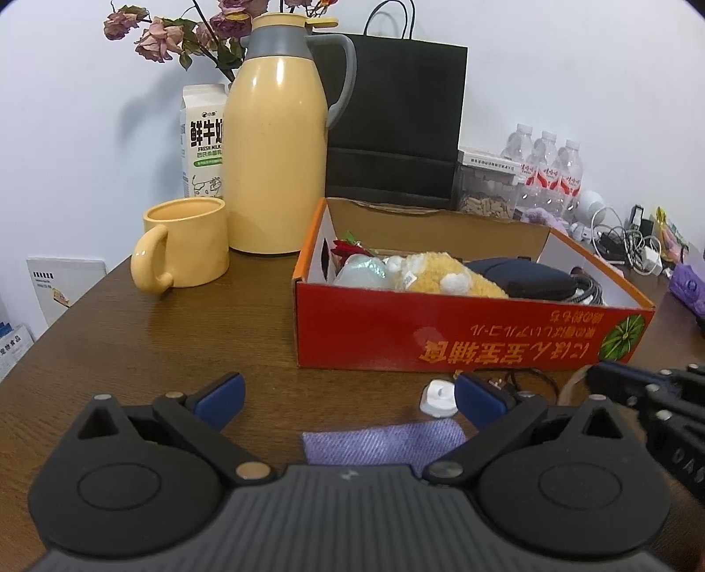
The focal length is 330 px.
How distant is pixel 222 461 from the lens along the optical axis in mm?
61

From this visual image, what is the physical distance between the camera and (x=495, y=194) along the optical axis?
1.603 ft

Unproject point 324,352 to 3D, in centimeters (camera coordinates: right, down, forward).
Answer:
(-1.8, 4.0, 22.2)

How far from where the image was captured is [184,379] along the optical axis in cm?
20.8

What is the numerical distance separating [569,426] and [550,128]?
697 mm

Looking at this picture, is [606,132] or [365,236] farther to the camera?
[606,132]

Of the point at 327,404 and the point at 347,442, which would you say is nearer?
the point at 347,442

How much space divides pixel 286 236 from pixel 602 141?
0.723m

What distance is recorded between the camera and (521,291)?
0.766 feet

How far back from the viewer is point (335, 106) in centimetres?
34.0

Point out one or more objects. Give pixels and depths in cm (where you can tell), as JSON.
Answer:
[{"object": "purple cloth", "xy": [383, 445], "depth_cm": 16.2}, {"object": "red box", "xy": [440, 339], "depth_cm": 21.4}, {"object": "thin clear strip", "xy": [566, 389]}]

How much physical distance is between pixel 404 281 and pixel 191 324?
184mm

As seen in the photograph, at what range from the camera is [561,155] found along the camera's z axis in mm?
541

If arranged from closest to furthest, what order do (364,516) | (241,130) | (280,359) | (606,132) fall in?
(364,516) → (280,359) → (241,130) → (606,132)

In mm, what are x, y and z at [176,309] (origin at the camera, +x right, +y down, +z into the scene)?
(-165, 14, 281)

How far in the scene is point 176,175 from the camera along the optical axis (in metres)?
0.599

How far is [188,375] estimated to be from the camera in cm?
21.2

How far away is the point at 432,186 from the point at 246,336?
0.383 metres
